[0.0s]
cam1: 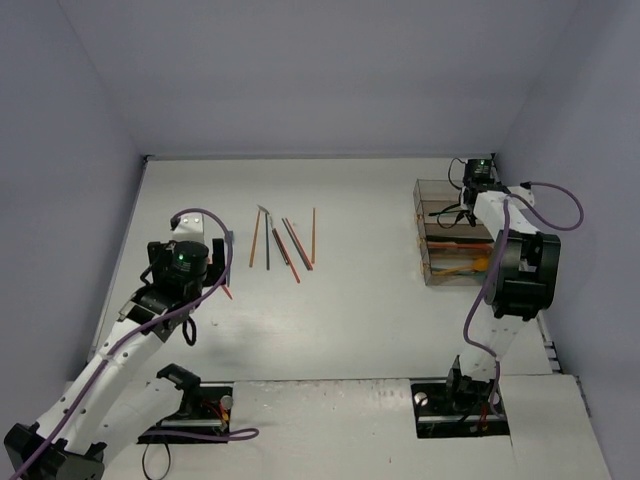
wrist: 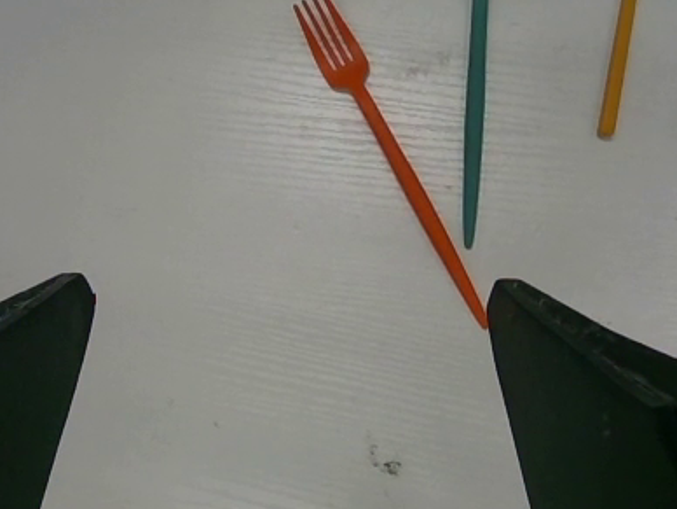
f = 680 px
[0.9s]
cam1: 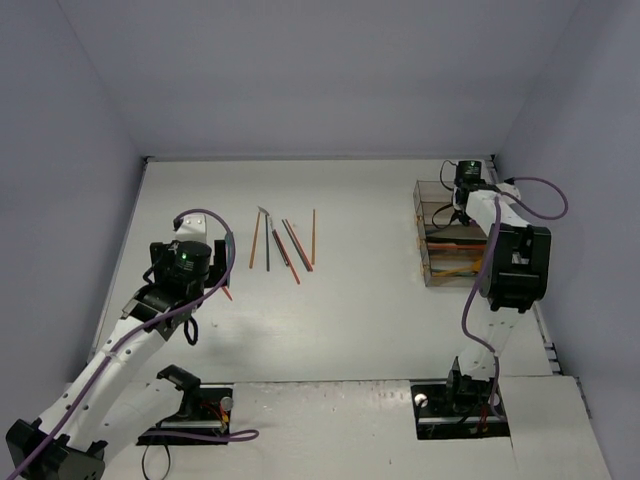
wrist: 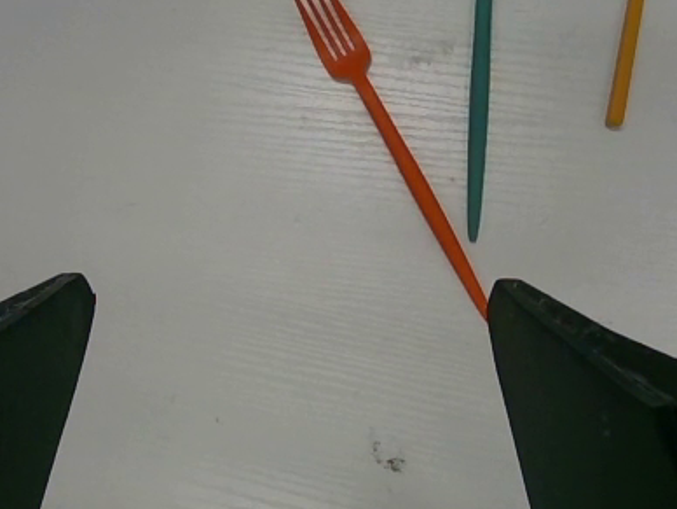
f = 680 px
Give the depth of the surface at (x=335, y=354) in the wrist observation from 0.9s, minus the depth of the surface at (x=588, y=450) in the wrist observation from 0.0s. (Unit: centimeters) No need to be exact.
22 cm
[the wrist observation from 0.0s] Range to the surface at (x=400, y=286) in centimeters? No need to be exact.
approx. 32 cm
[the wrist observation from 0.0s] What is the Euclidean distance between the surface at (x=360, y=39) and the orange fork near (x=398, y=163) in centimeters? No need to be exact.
approx. 7 cm
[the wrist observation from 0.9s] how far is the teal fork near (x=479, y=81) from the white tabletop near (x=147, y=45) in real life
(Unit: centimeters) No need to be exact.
approx. 17 cm
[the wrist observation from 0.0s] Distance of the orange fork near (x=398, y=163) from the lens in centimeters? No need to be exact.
approx. 32 cm
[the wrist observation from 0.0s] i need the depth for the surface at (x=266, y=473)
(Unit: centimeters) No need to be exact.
approx. 32 cm
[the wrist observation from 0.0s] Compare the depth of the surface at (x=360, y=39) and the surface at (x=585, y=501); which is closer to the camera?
the surface at (x=585, y=501)
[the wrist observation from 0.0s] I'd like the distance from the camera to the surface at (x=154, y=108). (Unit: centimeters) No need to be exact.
approx. 34 cm
